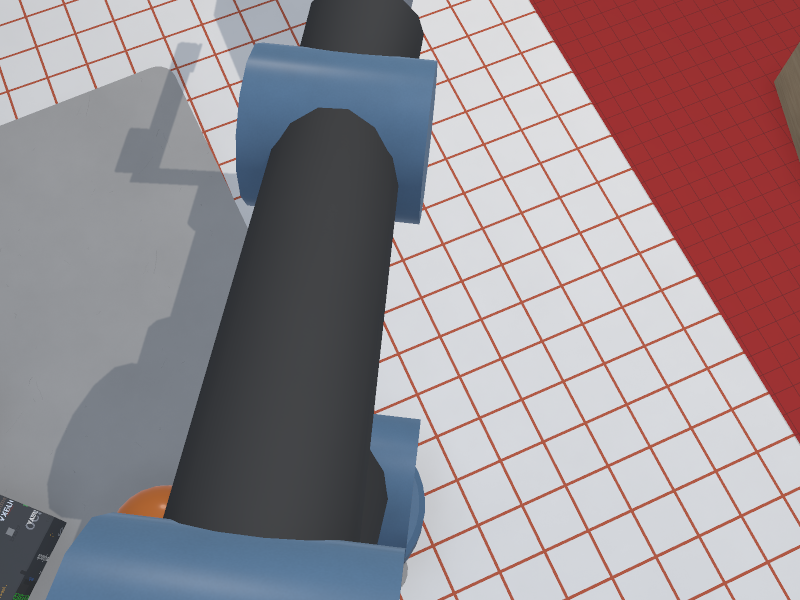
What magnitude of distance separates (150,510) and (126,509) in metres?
0.02

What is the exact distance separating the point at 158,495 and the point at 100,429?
10.0 centimetres

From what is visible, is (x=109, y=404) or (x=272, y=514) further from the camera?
(x=109, y=404)

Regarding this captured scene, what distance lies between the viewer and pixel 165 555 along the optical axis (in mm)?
248

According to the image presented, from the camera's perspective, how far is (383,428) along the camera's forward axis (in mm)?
521

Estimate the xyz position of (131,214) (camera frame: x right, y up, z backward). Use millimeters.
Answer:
(-212, 68, -733)

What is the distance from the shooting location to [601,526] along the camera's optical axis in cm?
64.7

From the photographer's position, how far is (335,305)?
339 mm

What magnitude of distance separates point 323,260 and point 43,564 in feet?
1.31

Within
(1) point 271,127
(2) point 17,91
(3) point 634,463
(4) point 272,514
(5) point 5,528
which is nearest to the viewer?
(4) point 272,514

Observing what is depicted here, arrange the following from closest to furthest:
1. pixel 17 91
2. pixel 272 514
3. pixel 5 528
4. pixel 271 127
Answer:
pixel 272 514
pixel 271 127
pixel 5 528
pixel 17 91

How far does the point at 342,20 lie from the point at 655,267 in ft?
1.19

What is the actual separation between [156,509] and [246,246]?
0.27 m

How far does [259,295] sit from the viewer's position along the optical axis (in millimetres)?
340

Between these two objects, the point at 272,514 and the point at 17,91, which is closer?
the point at 272,514

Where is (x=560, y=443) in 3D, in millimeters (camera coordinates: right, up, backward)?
(116, -103, -668)

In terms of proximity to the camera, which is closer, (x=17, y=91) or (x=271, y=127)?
(x=271, y=127)

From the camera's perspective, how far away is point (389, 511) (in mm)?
502

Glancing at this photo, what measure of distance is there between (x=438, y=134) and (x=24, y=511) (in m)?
0.42

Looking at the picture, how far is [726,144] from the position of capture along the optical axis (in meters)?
1.83

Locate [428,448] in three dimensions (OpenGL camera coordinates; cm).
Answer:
(2.0, -10.7, -66.6)

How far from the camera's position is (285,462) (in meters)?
0.28

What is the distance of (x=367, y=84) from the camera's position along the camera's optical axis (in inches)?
17.12
